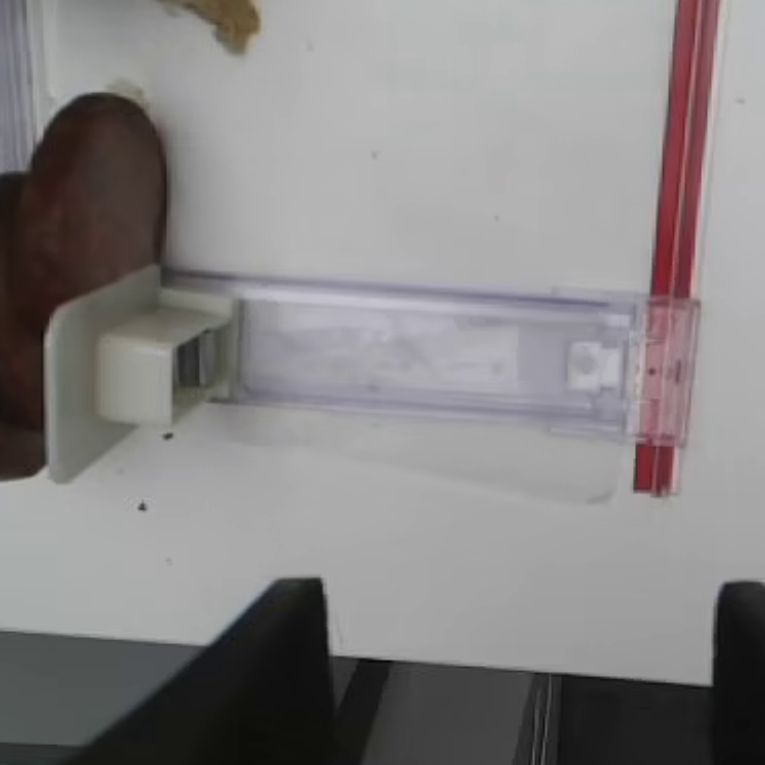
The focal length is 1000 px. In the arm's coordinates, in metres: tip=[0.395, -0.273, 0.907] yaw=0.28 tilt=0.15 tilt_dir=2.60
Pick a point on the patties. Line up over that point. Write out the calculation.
Patties: at (35, 288)
Spot straight below the gripper: (575, 362)
Gap right in the picture ≈ -0.107 m
Gap up in the picture ≈ 0.027 m
Picture right, in the arm's axes = (cos(yaw), sin(yaw)) = (cos(0.28), sin(0.28)) = (0.961, 0.276)
Picture up, in the arm's axes = (-sin(yaw), cos(yaw)) = (-0.276, 0.961)
Move = gap right × picture right + gap up × picture up = -0.107 × (0.961, 0.276) + 0.027 × (-0.276, 0.961) = (-0.110, -0.004) m
New position = tip + move = (0.395, -0.273) + (-0.110, -0.004) = (0.285, -0.277) m
Length of the move = √((-0.110)² + (-0.004)²) = 0.110 m
Lined up before the move (within 0.02 m)? 0.110 ≥ 0.02, so no
